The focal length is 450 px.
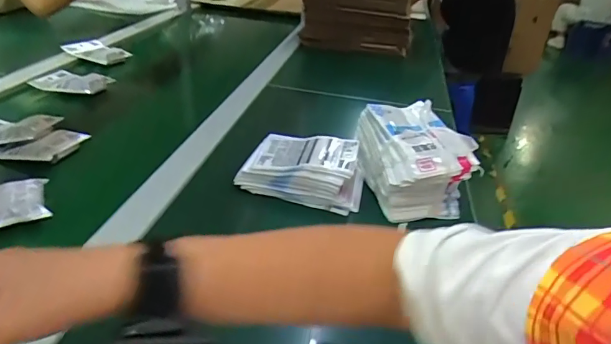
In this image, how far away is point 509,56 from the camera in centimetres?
245.4

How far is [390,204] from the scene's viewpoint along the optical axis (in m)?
0.595

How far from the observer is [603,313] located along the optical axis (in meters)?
0.210

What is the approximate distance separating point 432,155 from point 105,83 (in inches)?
26.23

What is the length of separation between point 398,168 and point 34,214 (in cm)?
43.9

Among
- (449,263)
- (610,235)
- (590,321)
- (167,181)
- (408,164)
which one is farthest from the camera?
(167,181)

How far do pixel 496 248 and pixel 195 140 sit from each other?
1.213 meters

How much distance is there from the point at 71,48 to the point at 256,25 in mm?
806

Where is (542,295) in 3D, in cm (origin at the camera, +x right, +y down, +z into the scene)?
(12.9, 6.7, 24.5)

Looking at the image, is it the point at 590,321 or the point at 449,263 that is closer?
the point at 590,321

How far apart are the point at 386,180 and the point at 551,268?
0.332 m

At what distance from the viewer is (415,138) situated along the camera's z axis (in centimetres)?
60.2

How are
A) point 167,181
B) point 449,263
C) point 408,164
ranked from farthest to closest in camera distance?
point 167,181, point 408,164, point 449,263

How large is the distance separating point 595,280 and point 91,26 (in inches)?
65.44

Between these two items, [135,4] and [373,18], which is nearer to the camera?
[373,18]

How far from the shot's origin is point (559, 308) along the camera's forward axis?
231 millimetres

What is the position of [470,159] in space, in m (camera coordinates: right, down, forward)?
(0.217, -0.016, 0.592)

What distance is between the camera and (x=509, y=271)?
26.8 centimetres

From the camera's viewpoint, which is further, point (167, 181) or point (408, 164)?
point (167, 181)

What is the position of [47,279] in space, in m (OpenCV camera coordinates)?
(-0.151, 0.063, 0.265)

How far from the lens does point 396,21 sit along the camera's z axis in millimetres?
1198

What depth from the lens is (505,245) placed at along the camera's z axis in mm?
284

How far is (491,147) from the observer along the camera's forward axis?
2.634 m
